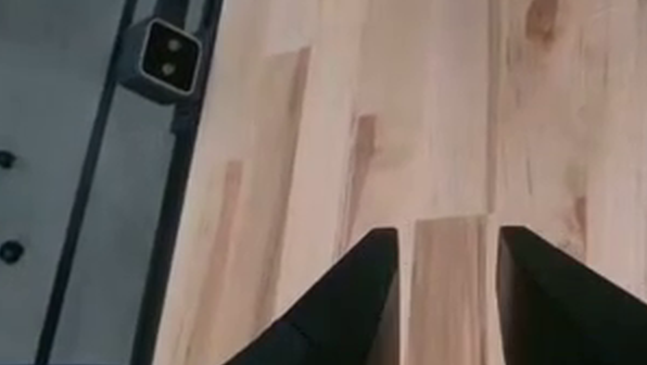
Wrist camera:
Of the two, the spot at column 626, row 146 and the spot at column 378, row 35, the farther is the spot at column 378, row 35.
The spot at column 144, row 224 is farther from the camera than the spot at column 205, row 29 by 143 cm.
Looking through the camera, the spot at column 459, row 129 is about 36 cm away.
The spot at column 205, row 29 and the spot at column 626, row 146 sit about 33 cm from each other.
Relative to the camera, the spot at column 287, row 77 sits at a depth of 45 cm.
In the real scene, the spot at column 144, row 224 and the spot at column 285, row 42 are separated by 157 cm, point to point.
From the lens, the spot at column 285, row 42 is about 47 cm away.
